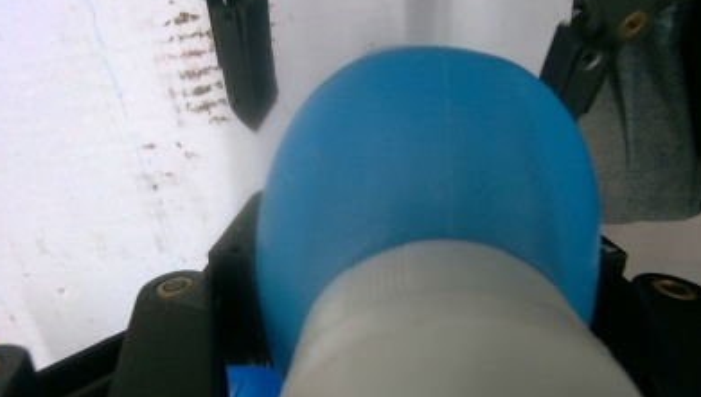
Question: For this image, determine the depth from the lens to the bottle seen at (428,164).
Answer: From the lens, the bottle seen at (428,164) is about 7.7 cm away.

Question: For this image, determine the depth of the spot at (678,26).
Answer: From the lens, the spot at (678,26) is about 29.7 cm away.

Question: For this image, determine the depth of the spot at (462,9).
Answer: From the lens, the spot at (462,9) is about 23.1 cm away.

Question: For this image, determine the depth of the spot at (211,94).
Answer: From the lens, the spot at (211,94) is about 26.5 cm away.

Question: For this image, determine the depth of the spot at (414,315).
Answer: From the lens, the spot at (414,315) is about 5.5 cm away.

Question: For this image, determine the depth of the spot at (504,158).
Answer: From the lens, the spot at (504,158) is about 7.8 cm away.

